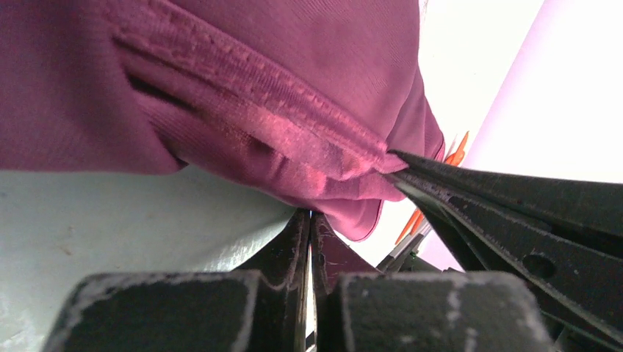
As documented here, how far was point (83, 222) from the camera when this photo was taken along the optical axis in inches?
2.66

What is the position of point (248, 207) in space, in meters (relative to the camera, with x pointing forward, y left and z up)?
(0.115, 0.023, -0.011)

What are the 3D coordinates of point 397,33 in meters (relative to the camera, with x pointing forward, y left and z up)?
(0.134, -0.036, 0.062)

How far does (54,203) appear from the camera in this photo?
0.201ft

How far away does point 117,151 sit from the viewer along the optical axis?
0.210 ft

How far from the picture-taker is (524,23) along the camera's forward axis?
0.521 meters

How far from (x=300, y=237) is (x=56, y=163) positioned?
0.219 feet

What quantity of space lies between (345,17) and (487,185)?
0.271ft

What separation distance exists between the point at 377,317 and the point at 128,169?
0.200ft

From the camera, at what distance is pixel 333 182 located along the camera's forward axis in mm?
132

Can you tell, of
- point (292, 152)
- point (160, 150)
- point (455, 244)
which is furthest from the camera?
point (455, 244)

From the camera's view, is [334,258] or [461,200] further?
[461,200]

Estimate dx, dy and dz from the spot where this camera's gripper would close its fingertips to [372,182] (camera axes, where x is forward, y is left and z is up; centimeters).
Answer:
(0.9, -3.1, 1.5)

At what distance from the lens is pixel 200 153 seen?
0.258 ft

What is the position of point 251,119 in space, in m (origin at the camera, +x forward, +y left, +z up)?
(0.083, 0.016, 0.015)

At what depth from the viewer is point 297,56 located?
0.319ft

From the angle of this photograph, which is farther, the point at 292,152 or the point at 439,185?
the point at 439,185

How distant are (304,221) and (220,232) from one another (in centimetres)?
3.2

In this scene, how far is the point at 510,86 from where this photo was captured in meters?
0.671

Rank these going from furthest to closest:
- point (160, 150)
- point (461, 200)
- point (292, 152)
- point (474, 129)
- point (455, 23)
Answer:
1. point (474, 129)
2. point (455, 23)
3. point (461, 200)
4. point (292, 152)
5. point (160, 150)

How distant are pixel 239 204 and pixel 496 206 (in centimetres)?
9.7

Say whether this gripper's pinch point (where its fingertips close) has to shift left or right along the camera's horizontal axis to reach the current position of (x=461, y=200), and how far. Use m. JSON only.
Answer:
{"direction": "right", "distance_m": 0.062}

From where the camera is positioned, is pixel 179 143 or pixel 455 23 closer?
pixel 179 143

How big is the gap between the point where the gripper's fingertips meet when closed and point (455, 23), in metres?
0.174

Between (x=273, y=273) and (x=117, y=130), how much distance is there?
45mm

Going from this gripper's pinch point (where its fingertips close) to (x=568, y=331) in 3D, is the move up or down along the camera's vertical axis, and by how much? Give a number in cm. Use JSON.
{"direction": "down", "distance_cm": 3.8}

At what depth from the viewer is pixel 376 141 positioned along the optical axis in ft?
0.400
